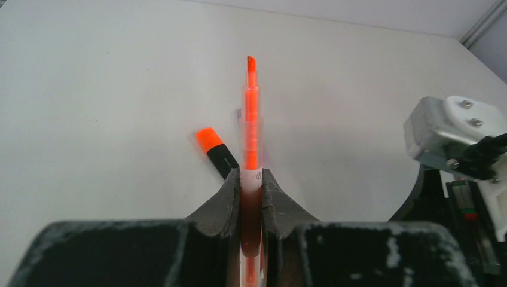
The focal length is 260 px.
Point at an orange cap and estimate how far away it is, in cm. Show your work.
Position in the image: (208, 139)
Endpoints: (199, 143), (216, 134)
Span in pixels = √((216 - 199)² + (143 - 134)²) = 19 px
Physical span ≈ 2.5 cm
Distance = focal length · physical span / span in pixels = 260 · 2.5 / 19 = 34.2 cm
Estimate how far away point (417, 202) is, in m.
0.197
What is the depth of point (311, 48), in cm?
55.4
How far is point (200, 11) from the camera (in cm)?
55.0
